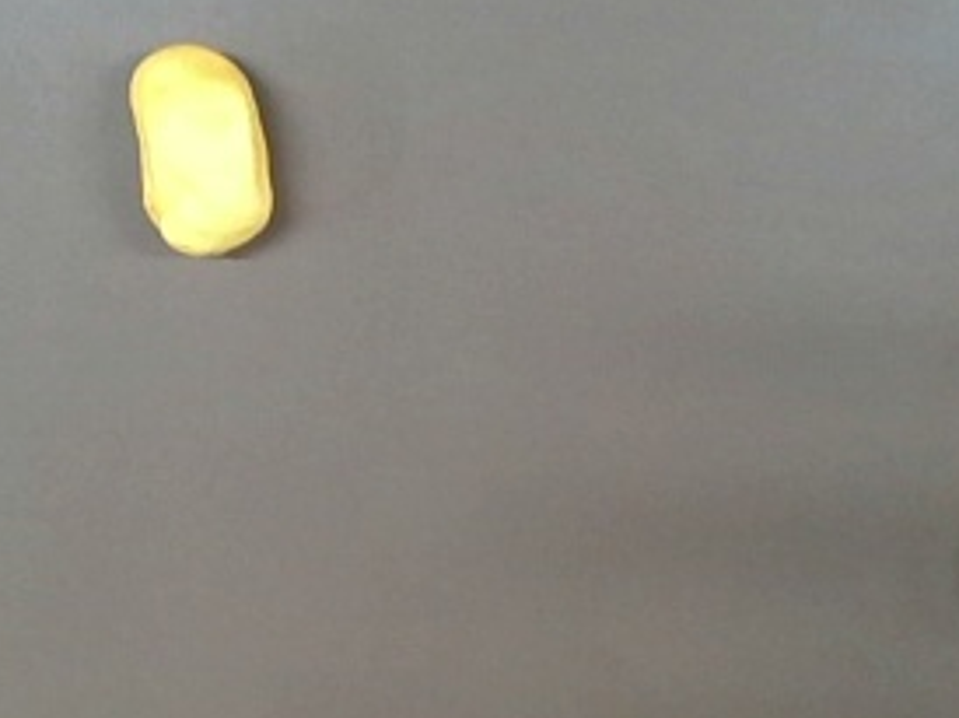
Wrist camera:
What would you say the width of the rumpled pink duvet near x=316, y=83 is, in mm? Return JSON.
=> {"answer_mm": null}
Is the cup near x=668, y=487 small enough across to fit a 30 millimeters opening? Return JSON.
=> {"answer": null}
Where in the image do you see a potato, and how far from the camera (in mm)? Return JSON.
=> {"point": [201, 148], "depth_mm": 590}
